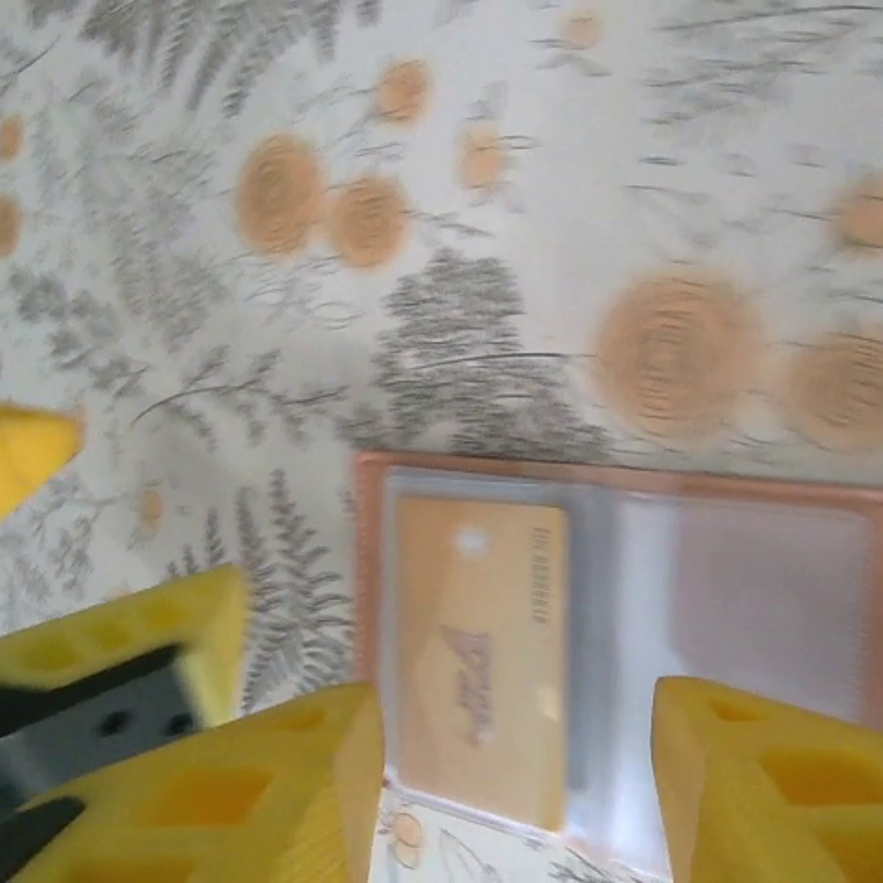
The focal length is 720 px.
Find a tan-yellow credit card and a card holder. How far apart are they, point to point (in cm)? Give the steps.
Tan-yellow credit card: pixel (481, 578), depth ≈ 20.7 cm
Card holder: pixel (530, 593), depth ≈ 19.9 cm
Offset in the image plane ≈ 1.4 cm
Depth offset = 20.7 - 19.9 = 0.8 cm
Distance = sqrt(offset in the image plane^2 + depth offset^2) = sqrt(1.4^2 + 0.8^2) = 1.6 cm
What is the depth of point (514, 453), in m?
0.200
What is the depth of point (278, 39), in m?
0.238
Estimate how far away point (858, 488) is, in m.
0.159
